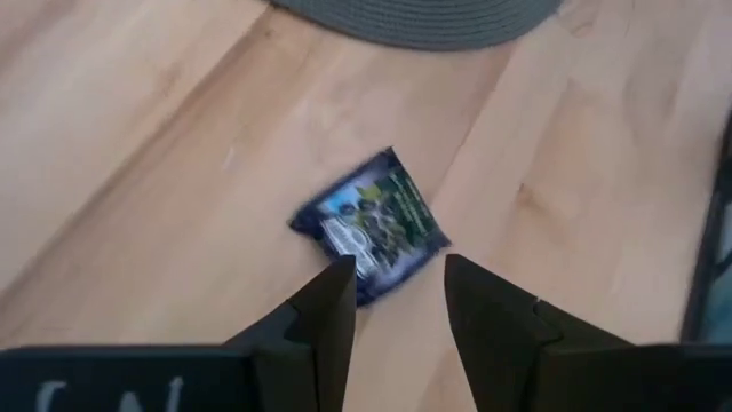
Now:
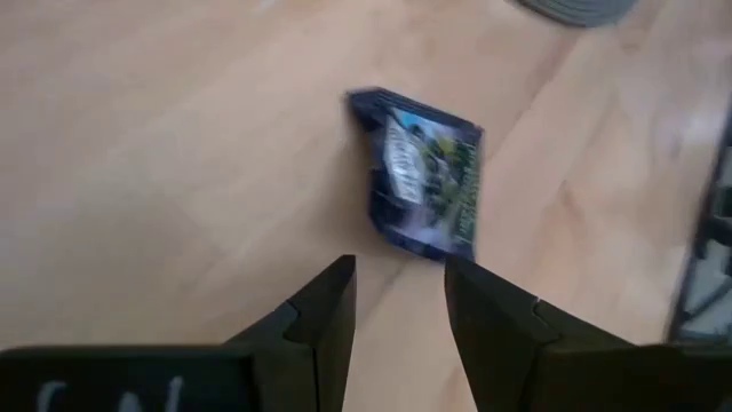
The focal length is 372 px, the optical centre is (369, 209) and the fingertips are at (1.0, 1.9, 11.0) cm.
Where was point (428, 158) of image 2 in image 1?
[364, 221]
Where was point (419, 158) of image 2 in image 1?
[357, 231]
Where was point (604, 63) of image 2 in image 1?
[550, 57]
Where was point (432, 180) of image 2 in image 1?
[376, 236]
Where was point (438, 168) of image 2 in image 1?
[375, 220]
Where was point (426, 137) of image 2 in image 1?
[354, 207]
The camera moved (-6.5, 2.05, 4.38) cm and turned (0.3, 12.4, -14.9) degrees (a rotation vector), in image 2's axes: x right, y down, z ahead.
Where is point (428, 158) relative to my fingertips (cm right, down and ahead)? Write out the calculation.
Match in image 1: (364, 221)
Lens distortion: small
Without the rotation = (364, 221) rotated by (-0.3, -12.4, 14.9) degrees = (280, 211)
Shift in x = 280 - 428 = -148 px
Pixels from centre = 280 - 369 = -89 px
Depth = (focal length · move right - pixels from centre · move ahead) / shift = (372 · (-6.5) - (-89) · 4.38) / (-148) = (-2418 - (-389.82)) / (-148) = -2028.18 / (-148) = 13.7 cm
Right of the camera = (x - centre x) · depth / focal length = (428 - 369) · 13.7 / 372 = 2.2 cm
Down from the camera = (y - centre y) · depth / focal length = (158 - 209) · 13.7 / 372 = -1.9 cm
From the fingertips = (right, down, depth) - fingertips = (2.2, -1.9, 13.7) - (1.0, 1.9, 11.0) = (1.2, -3.8, 2.7) cm
If I closed now, would that point be between the fingertips? no
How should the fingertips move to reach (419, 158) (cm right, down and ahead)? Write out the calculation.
Match in image 1: (357, 231)
Lens distortion: small
Without the rotation = (357, 231) rotated by (-0.3, -12.4, 14.9) degrees = (270, 219)
Shift in x = 270 - 419 = -149 px
Pixels from centre = 270 - 369 = -99 px
Depth = (focal length · move right - pixels from centre · move ahead) / shift = (372 · (-6.5) - (-99) · 4.38) / (-149) = (-2418 - (-433.62)) / (-149) = -1984.38 / (-149) = 13.3 cm
Right of the camera = (x - centre x) · depth / focal length = (419 - 369) · 13.3 / 372 = 1.8 cm
Down from the camera = (y - centre y) · depth / focal length = (158 - 209) · 13.3 / 372 = -1.8 cm
From the fingertips = (right, down, depth) - fingertips = (1.8, -1.8, 13.3) - (1.0, 1.9, 11.0) = (0.8, -3.7, 2.3) cm
If I closed now, would that point be between the fingertips? no
